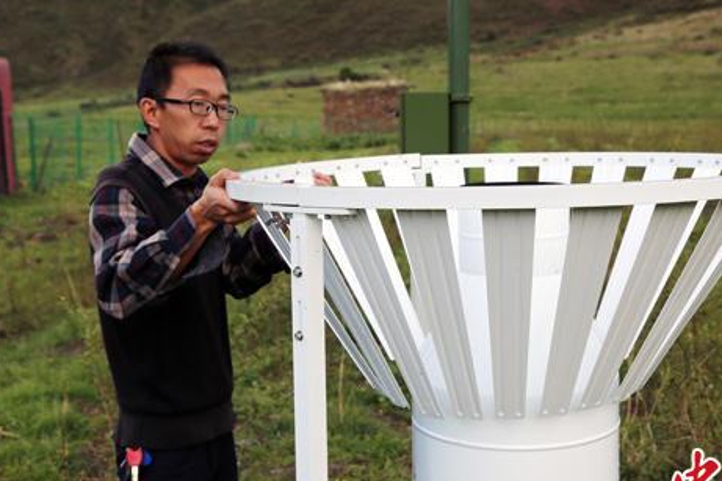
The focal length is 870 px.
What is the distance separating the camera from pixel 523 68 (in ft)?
44.4

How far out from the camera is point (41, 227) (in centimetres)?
885

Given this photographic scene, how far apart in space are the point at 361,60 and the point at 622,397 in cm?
2315

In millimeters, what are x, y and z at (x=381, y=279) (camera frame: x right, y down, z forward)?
(32, 62, 1377)

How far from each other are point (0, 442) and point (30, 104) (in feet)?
106

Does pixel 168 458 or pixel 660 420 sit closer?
pixel 168 458

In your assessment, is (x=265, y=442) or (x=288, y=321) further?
(x=288, y=321)

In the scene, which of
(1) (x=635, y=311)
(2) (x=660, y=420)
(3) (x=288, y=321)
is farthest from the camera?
(3) (x=288, y=321)

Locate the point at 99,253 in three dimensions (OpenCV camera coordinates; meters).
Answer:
(-0.47, 0.02, 1.58)

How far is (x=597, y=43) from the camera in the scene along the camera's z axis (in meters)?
14.0

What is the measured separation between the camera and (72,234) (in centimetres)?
841

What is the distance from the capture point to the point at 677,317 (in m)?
1.52

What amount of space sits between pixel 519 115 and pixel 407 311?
971cm

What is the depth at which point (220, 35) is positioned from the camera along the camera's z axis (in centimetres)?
3325

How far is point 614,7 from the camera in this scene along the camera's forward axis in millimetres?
16504

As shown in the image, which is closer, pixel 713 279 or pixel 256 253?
pixel 713 279

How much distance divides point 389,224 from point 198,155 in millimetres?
4552

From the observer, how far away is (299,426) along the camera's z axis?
4.57 ft

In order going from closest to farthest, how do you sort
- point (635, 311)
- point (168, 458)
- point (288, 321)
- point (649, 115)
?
point (635, 311), point (168, 458), point (288, 321), point (649, 115)

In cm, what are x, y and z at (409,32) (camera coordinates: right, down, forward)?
(130, -554, 2317)

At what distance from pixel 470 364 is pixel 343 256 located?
1.17 ft

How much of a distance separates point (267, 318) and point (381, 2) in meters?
22.5

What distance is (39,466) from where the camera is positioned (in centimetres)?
333
